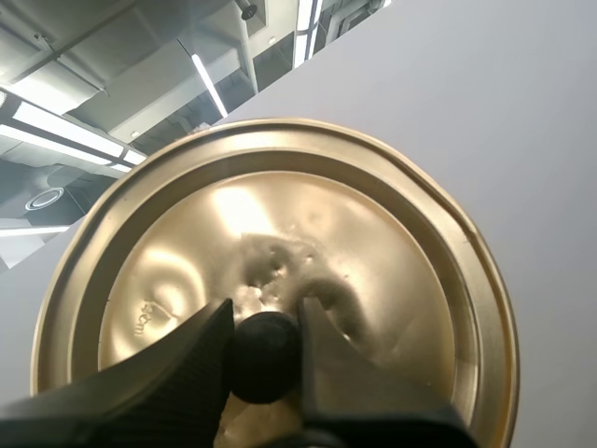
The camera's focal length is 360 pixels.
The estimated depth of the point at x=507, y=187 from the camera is forty centimetres.
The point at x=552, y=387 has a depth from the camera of forty-three centimetres.
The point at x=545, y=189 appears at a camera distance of forty-one centimetres.
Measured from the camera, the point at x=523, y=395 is forty-two centimetres away.
